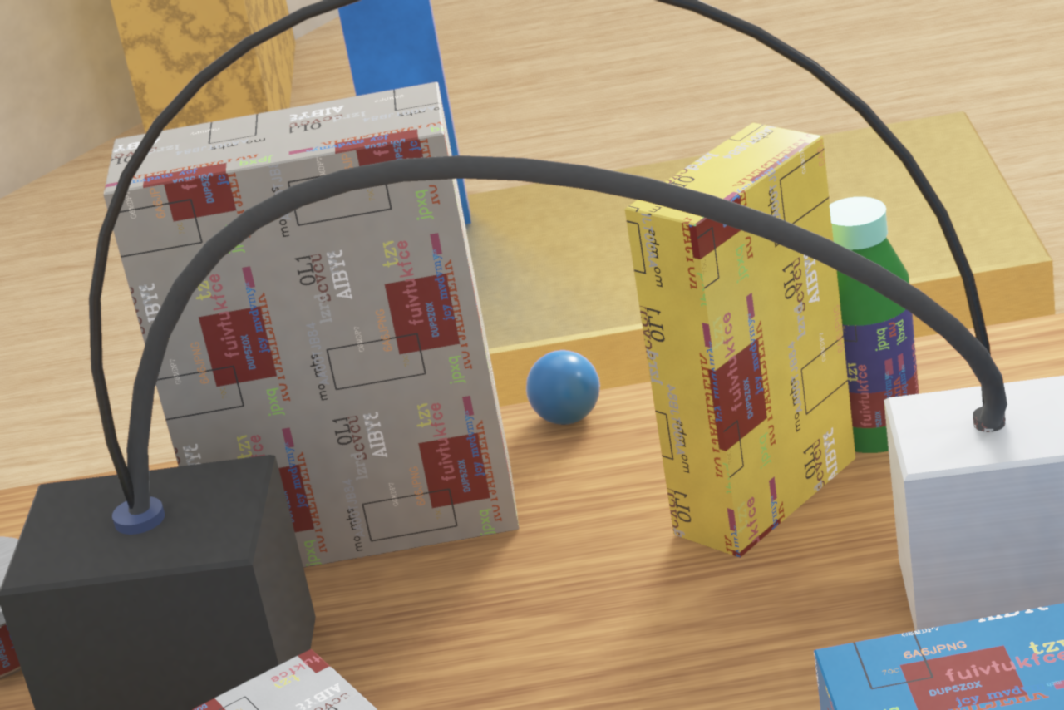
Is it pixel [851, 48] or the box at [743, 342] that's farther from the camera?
pixel [851, 48]
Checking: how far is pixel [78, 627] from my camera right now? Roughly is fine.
approximately 38 in
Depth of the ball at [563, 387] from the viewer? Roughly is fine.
approximately 46 in
